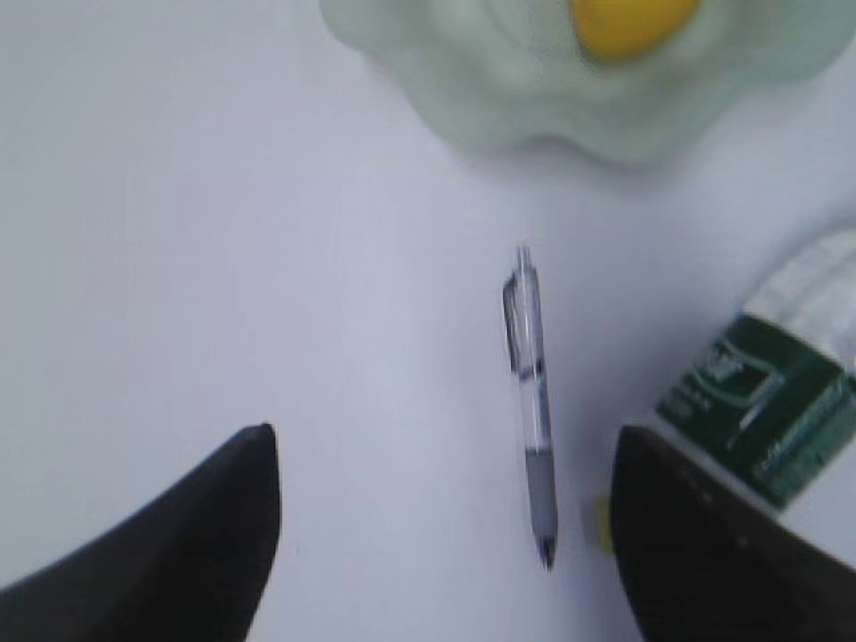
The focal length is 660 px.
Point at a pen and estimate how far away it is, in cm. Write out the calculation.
Location: (522, 300)
Endpoints: (517, 253), (544, 562)
Apparent size = √((544 - 517)² + (562 - 253)²) = 310 px
Physical size ≈ 13.9 cm
Depth = focal length × physical size / apparent size = 660 × 13.9 / 310 = 29.6 cm
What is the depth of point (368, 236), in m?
0.308
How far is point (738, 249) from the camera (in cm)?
28.4
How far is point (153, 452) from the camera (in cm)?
32.4
